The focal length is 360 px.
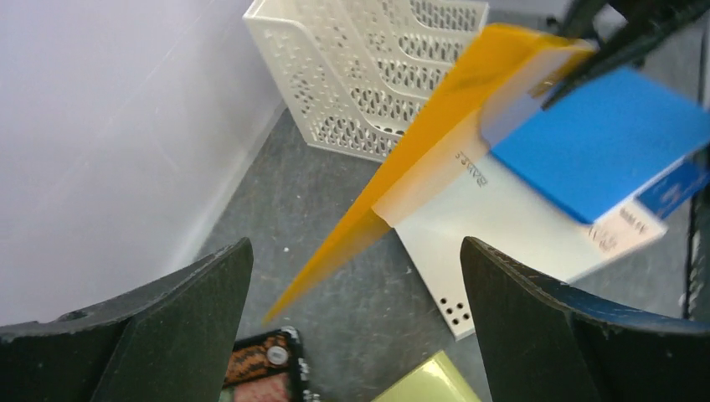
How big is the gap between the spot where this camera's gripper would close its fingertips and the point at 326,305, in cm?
42.3

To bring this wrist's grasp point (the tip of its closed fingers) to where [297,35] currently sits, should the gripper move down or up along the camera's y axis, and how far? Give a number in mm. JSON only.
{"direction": "up", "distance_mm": 226}

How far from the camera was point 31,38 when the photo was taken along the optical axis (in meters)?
0.369

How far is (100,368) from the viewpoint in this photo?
0.061 metres

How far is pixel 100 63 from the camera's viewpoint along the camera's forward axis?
431 millimetres

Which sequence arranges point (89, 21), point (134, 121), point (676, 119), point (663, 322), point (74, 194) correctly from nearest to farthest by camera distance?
point (663, 322), point (89, 21), point (74, 194), point (134, 121), point (676, 119)

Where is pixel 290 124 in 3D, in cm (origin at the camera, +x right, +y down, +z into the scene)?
(-13.9, -15.5, 71.9)

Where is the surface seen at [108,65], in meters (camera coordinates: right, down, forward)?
(-0.311, -0.168, 0.441)

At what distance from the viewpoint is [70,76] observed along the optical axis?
40.9 cm

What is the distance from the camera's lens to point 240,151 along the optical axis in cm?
69.7

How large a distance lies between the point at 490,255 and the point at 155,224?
22.83 inches

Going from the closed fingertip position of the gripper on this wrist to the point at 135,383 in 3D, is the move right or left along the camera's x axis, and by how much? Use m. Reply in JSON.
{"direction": "left", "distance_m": 0.043}

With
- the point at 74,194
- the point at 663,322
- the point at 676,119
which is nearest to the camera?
the point at 663,322

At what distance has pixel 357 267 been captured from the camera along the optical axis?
56.4 cm

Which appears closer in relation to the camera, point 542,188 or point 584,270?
point 584,270

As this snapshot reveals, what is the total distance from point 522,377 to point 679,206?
23.78 inches

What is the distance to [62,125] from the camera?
41.3 centimetres

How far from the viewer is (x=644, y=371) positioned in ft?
0.182

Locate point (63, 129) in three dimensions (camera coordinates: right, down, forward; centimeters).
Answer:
(-34.6, -8.5, 41.6)

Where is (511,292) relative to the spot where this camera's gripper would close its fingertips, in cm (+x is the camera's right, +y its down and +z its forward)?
(4.4, 0.7, -4.9)

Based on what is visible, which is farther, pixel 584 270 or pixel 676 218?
pixel 676 218

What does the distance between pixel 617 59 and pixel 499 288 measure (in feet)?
0.635

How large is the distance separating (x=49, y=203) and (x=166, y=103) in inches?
7.77

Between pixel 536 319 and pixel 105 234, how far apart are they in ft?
1.870

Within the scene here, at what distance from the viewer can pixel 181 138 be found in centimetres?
56.9

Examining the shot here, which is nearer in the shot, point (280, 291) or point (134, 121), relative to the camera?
point (134, 121)

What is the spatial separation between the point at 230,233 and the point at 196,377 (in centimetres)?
56.7
